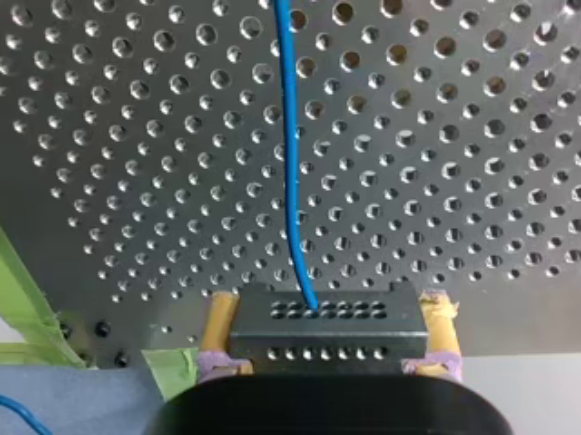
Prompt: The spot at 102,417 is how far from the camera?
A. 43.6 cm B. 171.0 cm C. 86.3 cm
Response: A

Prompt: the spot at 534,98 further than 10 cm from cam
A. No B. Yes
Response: B

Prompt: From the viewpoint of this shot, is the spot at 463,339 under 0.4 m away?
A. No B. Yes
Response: B

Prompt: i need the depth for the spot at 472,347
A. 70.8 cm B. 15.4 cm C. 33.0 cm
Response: C

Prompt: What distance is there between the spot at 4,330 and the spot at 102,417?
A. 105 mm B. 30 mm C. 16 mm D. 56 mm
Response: A

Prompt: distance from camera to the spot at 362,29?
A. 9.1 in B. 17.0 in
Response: A

